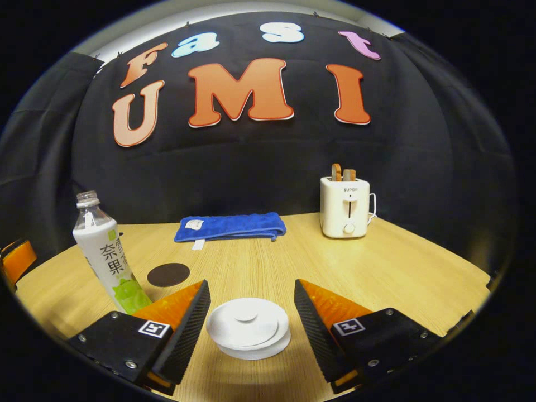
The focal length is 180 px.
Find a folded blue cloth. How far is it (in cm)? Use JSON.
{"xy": [230, 226], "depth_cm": 55.7}
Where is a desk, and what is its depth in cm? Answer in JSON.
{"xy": [393, 268], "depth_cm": 24.6}
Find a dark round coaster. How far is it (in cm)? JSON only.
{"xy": [168, 274], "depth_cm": 32.7}
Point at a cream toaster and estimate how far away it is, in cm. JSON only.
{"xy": [345, 206], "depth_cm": 41.0}
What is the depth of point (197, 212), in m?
0.692
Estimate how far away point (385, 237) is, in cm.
38.5
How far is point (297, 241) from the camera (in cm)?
46.9
